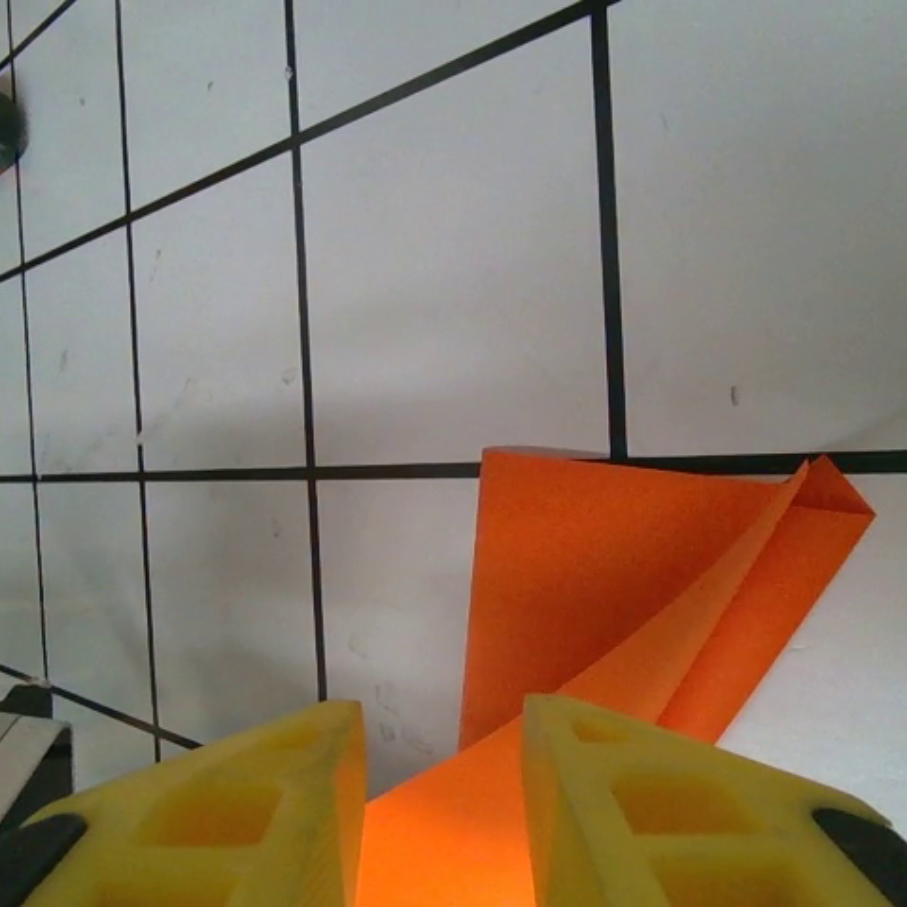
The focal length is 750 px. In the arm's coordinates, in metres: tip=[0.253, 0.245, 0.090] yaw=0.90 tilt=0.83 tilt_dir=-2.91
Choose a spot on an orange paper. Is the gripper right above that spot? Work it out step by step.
Orange paper: pixel (645, 594)
Spot straight below the gripper: (683, 631)
Error right in the picture ≈ -0.010 m
Error up in the picture ≈ 0.006 m
Picture right, in the arm's axes = (cos(yaw), sin(yaw)) = (cos(0.90), sin(0.90)) = (0.622, 0.783)
Picture up, in the arm's axes = (-sin(yaw), cos(yaw)) = (-0.783, 0.622)
Move = error right · picture right + error up · picture up = -0.010 · (0.622, 0.783) + 0.006 · (-0.783, 0.622) = (-0.011, -0.004) m
Target = tip + move = (0.253, 0.245) + (-0.011, -0.004) = (0.242, 0.241) m
Length of the move = √((-0.011)² + (-0.004)²) = 0.012 m
Lined up (within 0.02 m)? 0.012 < 0.02, so yes
